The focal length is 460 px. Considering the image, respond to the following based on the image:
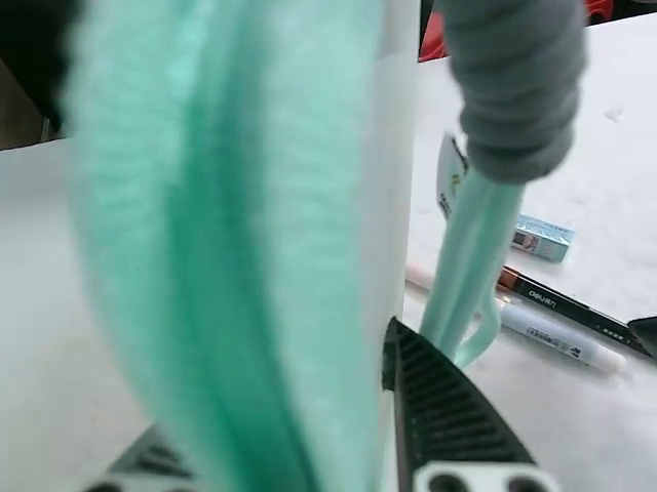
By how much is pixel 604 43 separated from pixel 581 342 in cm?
34.1

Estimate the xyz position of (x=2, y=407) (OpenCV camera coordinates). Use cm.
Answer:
(-18.0, 8.8, 25.5)

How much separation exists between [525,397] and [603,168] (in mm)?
188

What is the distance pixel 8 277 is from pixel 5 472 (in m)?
0.14

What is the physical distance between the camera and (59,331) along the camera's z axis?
28.6 cm

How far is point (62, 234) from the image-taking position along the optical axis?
1.132 ft

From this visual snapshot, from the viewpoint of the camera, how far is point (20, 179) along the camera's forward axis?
1.296 ft

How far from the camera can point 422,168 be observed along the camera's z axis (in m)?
0.35

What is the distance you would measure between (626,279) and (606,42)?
0.29 m

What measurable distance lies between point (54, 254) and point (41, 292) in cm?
3.4

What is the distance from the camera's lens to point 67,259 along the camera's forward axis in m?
0.33

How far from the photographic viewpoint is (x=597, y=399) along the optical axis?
0.23m

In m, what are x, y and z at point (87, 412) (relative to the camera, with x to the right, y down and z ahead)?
(-0.128, 0.087, 0.247)

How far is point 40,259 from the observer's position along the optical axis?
33.0 cm

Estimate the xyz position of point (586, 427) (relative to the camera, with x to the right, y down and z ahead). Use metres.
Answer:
(0.120, 0.084, 0.217)

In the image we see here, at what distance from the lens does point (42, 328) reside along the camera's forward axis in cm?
28.9

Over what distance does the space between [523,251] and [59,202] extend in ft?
1.14

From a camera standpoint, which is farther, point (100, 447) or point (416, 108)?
point (416, 108)

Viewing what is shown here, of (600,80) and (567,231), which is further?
(600,80)

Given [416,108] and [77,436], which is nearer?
[77,436]

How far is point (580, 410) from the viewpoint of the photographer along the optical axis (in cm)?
22.3
